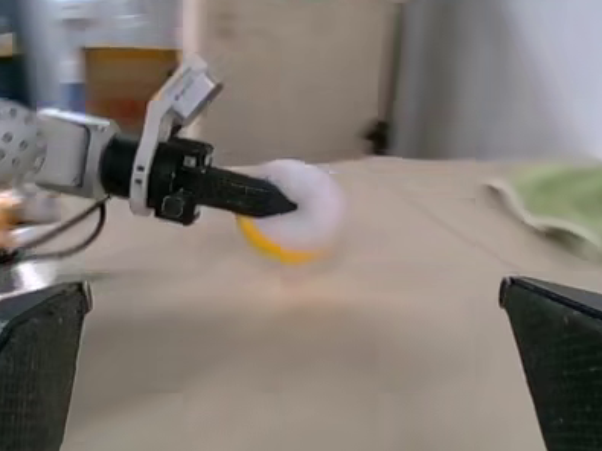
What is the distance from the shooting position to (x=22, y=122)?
0.377 m

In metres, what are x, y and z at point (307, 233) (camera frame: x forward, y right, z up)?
(0.427, 0.003, -0.007)

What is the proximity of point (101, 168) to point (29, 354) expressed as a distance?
1.144ft

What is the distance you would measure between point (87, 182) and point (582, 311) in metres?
0.374

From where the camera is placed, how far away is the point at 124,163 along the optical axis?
0.402 metres

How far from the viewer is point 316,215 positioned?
0.425 metres

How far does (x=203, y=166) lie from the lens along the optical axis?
406 mm

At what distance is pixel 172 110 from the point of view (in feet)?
1.308

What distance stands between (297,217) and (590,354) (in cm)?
35.1

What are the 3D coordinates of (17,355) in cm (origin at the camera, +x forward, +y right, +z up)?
(7.0, -3.5, -1.6)

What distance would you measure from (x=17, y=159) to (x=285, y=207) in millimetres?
177

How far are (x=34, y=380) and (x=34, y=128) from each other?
347 mm

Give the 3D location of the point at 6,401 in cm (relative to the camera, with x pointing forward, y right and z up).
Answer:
(6.6, -3.4, -2.0)

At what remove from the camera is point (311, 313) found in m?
0.432

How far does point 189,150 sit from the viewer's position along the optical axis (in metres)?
0.402

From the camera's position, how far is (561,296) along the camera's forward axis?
0.088 meters

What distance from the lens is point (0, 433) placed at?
0.209ft
